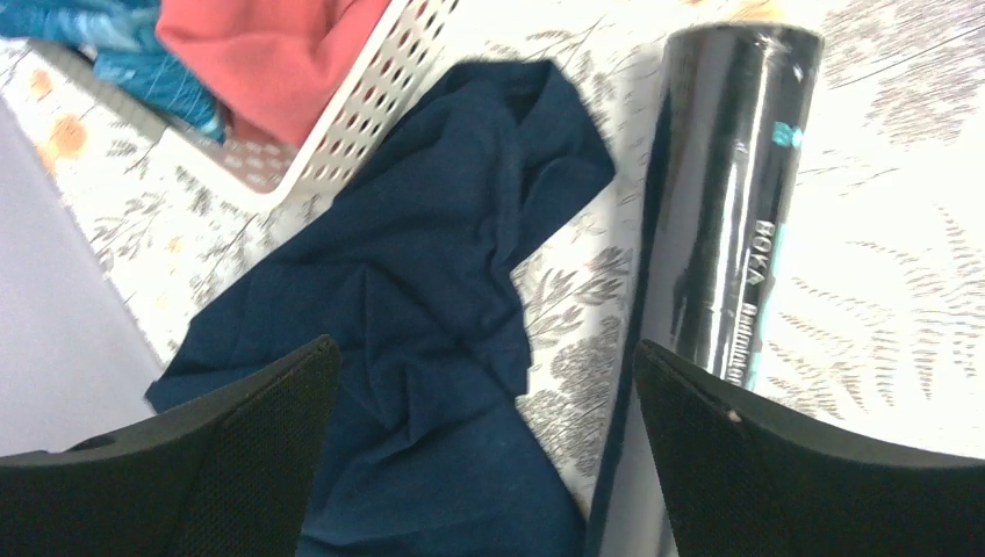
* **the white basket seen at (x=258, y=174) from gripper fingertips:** 15 cm.
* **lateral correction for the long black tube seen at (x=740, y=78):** Right.
